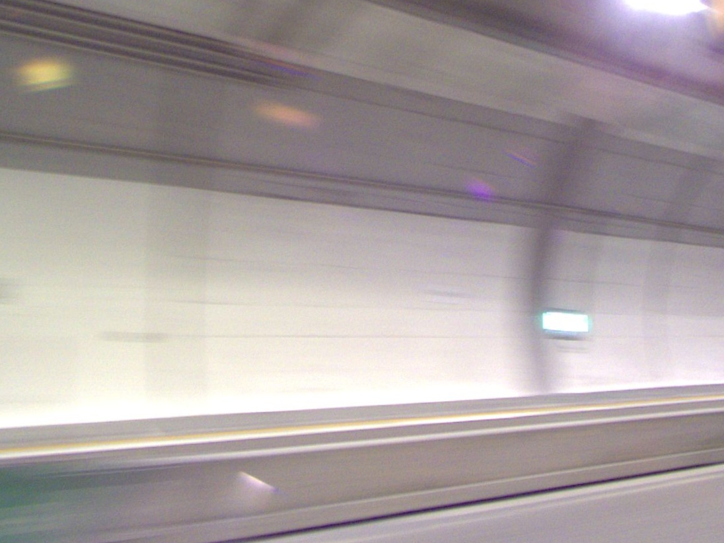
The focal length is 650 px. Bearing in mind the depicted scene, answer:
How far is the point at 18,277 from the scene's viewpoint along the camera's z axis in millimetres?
8151

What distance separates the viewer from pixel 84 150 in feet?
27.0

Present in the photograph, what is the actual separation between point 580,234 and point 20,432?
31.8 ft

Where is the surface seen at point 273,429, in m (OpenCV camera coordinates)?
(-1.09, 1.90, 8.06)

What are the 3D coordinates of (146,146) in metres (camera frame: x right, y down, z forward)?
(-2.73, -1.52, 8.58)

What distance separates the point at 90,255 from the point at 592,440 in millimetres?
6426

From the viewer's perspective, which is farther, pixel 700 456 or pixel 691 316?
pixel 691 316

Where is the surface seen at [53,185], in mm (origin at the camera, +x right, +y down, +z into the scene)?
(-3741, -986, 8206)

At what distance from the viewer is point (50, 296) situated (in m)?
8.28

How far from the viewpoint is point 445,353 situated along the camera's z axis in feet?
35.8

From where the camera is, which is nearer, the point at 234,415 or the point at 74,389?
the point at 74,389

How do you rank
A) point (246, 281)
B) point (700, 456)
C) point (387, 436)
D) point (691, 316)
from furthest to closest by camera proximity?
point (691, 316)
point (246, 281)
point (387, 436)
point (700, 456)

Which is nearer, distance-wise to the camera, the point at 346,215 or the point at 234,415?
the point at 234,415

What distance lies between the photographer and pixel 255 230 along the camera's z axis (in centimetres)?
942

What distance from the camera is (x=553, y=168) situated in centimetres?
1142

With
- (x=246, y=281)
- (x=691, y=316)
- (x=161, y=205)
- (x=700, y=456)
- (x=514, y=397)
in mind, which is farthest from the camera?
(x=691, y=316)

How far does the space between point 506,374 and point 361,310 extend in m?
3.04

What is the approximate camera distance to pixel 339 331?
397 inches

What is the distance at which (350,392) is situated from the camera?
9885 millimetres

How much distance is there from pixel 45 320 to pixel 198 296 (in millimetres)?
1898

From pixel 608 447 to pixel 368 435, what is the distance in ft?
9.54

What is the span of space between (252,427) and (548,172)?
6.67m

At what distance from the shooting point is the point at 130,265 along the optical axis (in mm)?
8747
